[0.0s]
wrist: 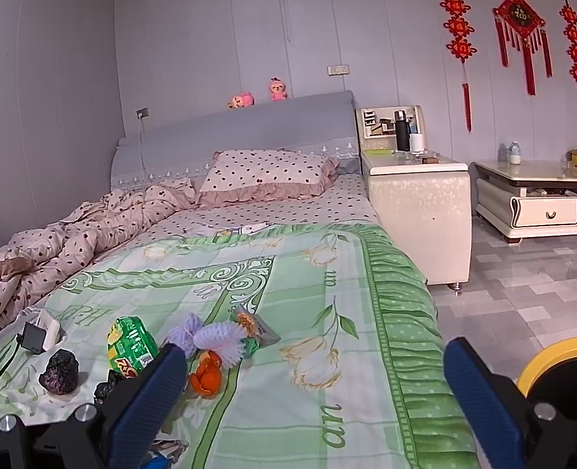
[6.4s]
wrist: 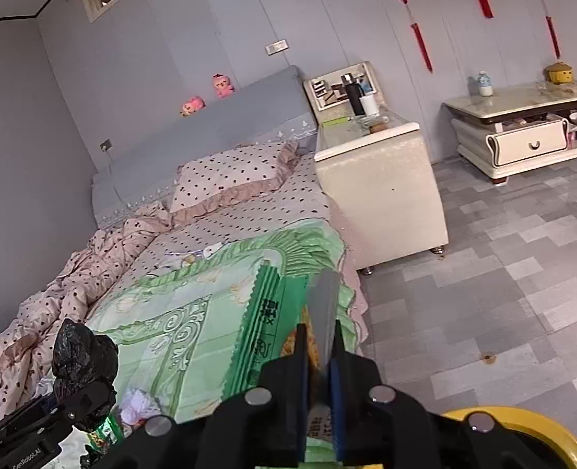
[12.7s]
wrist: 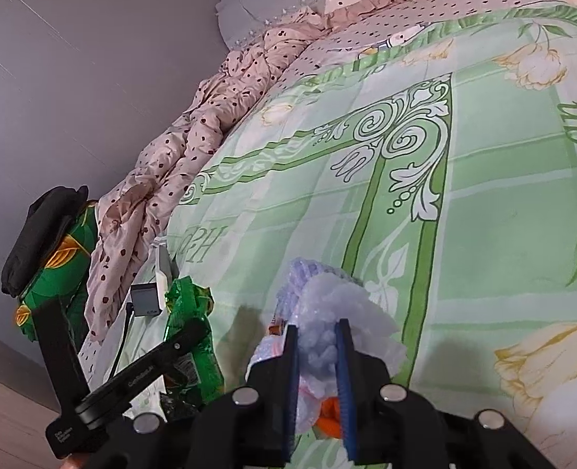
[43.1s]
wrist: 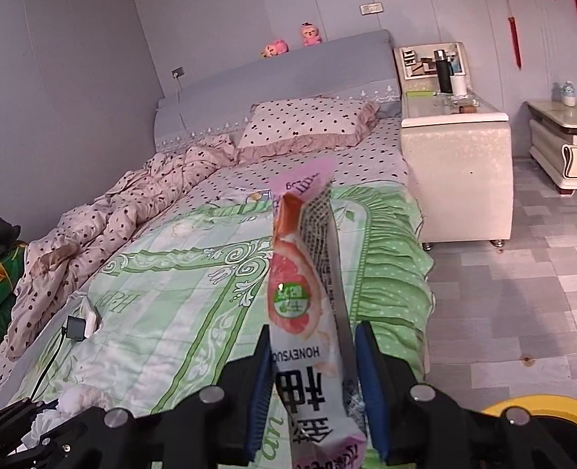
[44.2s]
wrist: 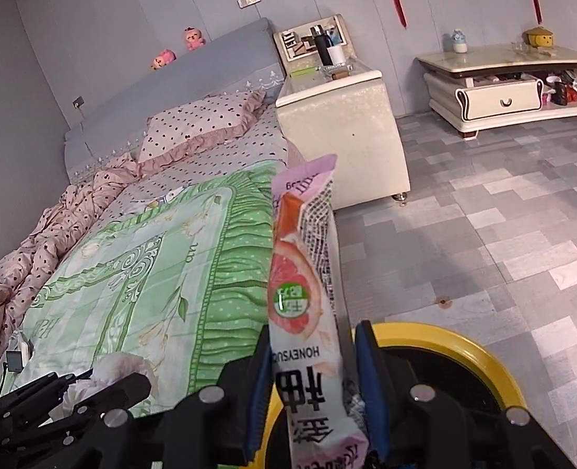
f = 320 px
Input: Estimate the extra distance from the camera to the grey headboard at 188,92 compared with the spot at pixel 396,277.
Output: Estimated 88 centimeters.
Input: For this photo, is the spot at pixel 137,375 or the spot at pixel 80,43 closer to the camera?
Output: Closer: the spot at pixel 137,375
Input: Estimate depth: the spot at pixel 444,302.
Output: Roughly 91 centimeters.
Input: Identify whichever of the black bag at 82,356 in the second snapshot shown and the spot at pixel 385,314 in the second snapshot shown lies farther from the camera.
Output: The spot at pixel 385,314 in the second snapshot shown is farther.
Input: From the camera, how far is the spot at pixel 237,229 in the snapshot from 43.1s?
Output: Its depth is about 98 centimeters.
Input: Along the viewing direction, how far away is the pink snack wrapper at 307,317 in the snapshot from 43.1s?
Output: Its depth is about 11 centimeters.
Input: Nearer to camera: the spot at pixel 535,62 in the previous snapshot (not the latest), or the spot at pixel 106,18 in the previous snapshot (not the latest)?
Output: The spot at pixel 535,62 in the previous snapshot (not the latest) is closer to the camera.
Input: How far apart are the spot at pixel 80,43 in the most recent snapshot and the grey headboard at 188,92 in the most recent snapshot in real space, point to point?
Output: Looks like 132 centimeters.
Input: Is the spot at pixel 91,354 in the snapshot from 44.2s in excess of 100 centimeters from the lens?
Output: no
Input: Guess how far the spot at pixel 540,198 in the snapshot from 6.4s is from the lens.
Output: 134 centimeters or so.
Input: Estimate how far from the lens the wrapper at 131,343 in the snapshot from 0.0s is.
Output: Roughly 44 centimeters from the viewpoint.
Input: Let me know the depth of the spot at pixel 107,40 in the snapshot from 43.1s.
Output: The spot at pixel 107,40 in the snapshot from 43.1s sits about 201 centimeters away.
